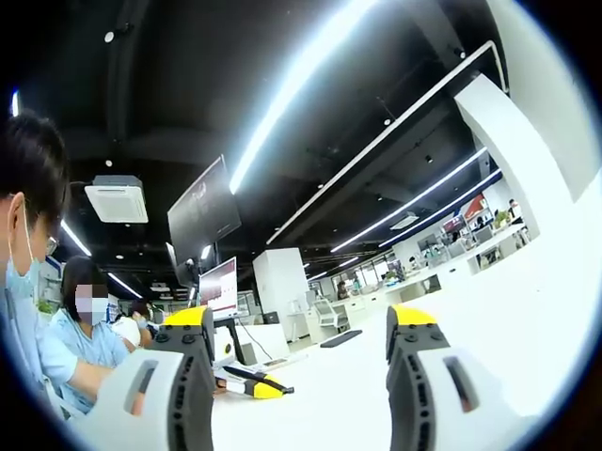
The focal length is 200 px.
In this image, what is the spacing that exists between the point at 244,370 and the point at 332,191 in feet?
11.687

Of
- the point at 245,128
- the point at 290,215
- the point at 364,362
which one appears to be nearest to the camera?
the point at 364,362

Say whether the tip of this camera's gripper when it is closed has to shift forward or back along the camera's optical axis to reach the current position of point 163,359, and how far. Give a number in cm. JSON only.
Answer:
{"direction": "back", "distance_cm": 7.9}

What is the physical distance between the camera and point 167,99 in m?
1.427

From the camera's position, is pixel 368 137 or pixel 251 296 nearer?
pixel 368 137

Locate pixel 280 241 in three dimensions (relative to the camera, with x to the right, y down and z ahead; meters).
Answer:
(-0.509, 0.446, 5.092)

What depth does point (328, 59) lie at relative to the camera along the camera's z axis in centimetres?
154.5

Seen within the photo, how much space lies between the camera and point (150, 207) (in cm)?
267.7

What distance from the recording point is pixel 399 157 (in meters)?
3.109

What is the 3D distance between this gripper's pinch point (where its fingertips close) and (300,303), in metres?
4.700

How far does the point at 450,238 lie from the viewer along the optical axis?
386.5cm

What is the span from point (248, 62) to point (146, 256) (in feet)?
16.135

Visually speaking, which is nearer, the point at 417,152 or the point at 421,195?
the point at 417,152

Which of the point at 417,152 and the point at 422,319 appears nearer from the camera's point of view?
the point at 422,319

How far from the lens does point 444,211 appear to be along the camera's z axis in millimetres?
4899

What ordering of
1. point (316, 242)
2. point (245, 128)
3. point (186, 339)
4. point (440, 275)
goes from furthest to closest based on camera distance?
1. point (316, 242)
2. point (245, 128)
3. point (440, 275)
4. point (186, 339)

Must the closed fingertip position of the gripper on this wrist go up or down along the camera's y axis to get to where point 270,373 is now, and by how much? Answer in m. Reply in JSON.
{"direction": "down", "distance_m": 0.330}

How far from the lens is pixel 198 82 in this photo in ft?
4.634

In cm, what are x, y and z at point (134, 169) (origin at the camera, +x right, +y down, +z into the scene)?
(-231.2, -75.3, 195.5)

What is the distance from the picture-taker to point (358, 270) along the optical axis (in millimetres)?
4974

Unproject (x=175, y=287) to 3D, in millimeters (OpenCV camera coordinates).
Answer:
(-3653, 1854, 4753)

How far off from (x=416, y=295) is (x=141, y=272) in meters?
6.701

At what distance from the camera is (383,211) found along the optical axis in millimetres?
4978

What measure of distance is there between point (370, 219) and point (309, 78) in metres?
4.114

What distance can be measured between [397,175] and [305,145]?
2144 millimetres

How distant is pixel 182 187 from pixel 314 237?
11.859 feet

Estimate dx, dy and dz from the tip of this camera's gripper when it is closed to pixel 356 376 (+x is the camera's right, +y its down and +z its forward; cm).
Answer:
(9.1, 22.3, 14.4)
